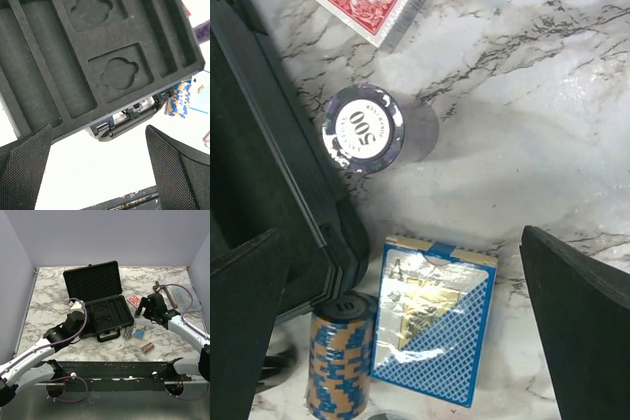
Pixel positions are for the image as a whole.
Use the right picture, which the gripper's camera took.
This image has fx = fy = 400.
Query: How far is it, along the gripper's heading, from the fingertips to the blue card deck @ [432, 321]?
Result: 8 mm
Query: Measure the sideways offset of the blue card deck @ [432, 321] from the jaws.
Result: 13 mm to the right
